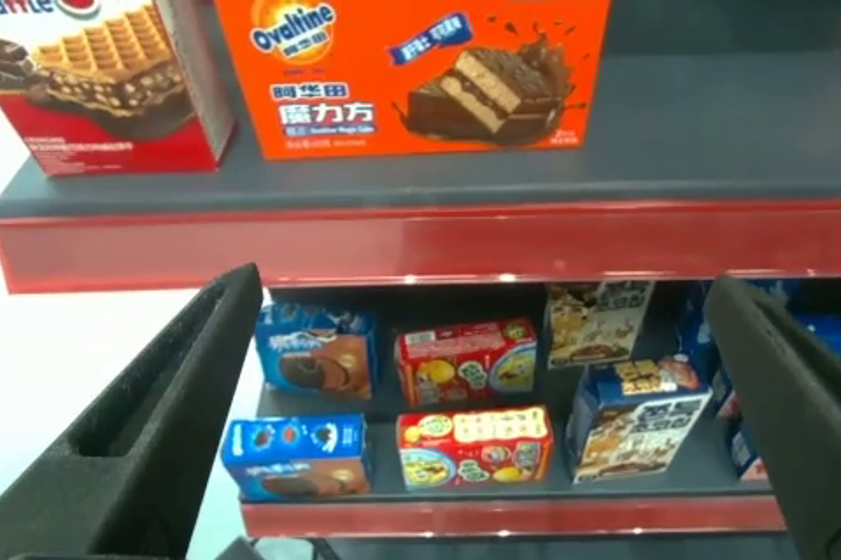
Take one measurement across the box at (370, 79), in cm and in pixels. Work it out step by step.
Actual size ~ 16.3 cm
Endpoints: (239, 79), (594, 79)
Apparent size = 594 - 239 = 355 px
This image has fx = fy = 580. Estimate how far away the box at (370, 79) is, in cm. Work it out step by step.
Depth = focal length * actual size / apparent size = 580 * 16.3 / 355 = 26.6 cm
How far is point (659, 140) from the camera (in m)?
0.305
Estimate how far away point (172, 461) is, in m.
0.088
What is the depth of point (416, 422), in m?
0.561
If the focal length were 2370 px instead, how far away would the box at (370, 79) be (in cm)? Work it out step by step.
Depth = focal length * actual size / apparent size = 2370 * 16.3 / 355 = 108.8 cm
